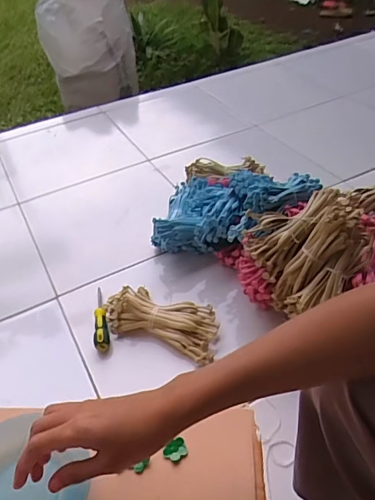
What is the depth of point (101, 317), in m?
0.833
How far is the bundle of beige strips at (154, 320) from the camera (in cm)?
83.1
